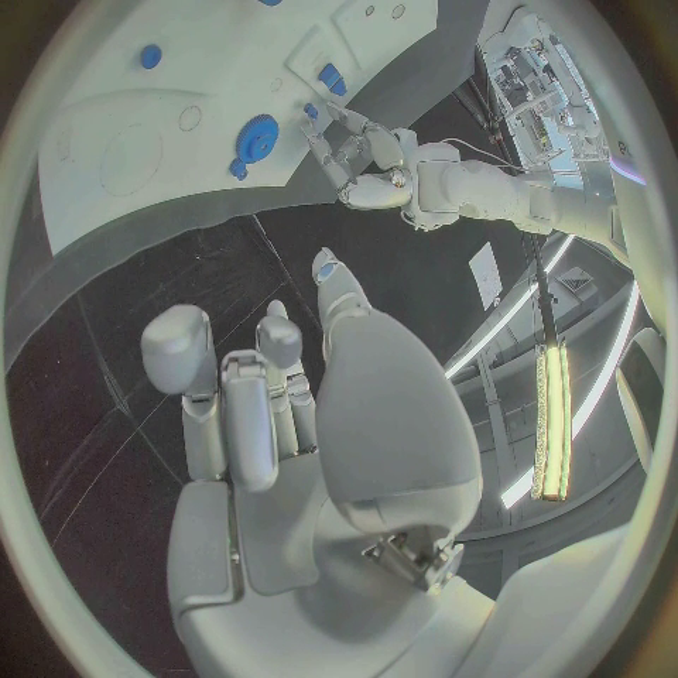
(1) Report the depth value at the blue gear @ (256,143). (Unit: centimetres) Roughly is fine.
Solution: Depth: 18 centimetres.
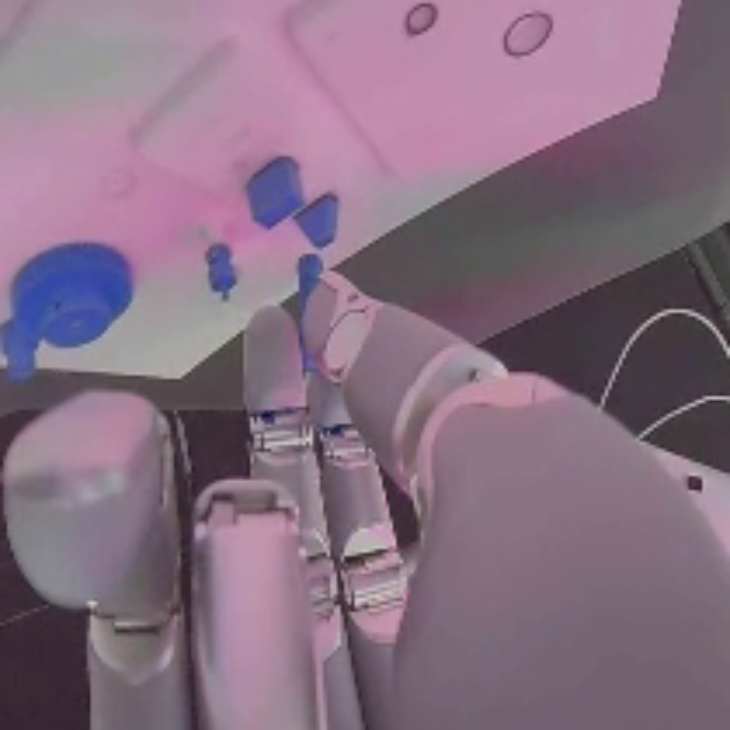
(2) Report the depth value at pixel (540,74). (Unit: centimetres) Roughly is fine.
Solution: Depth: 21 centimetres.
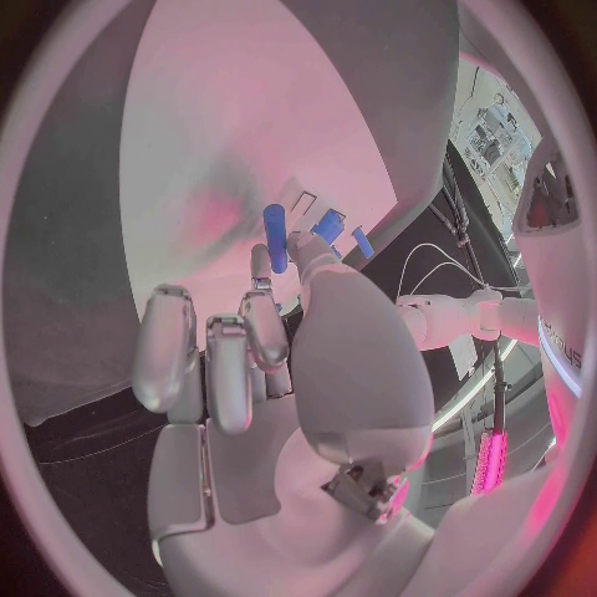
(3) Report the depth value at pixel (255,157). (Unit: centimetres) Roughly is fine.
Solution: Depth: 9 centimetres.
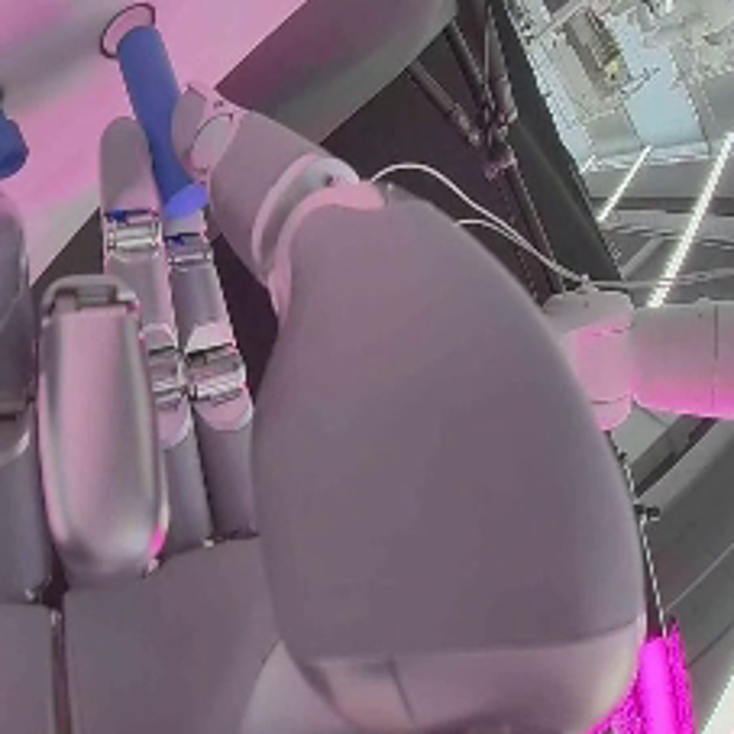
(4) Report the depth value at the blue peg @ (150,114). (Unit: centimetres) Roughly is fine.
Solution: Depth: 11 centimetres.
